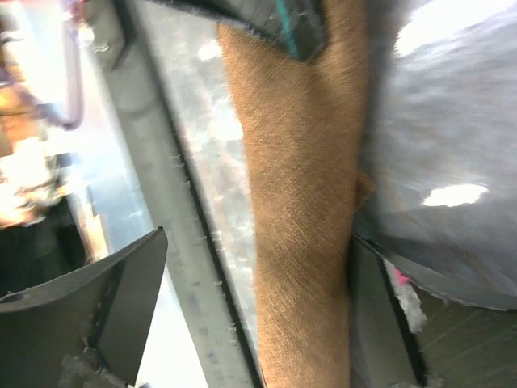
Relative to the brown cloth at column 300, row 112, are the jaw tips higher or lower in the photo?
lower
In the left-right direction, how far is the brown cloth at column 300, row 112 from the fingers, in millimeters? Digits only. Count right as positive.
18
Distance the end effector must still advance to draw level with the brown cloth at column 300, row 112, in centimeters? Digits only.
1.8
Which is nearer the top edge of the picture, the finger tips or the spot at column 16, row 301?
the finger tips
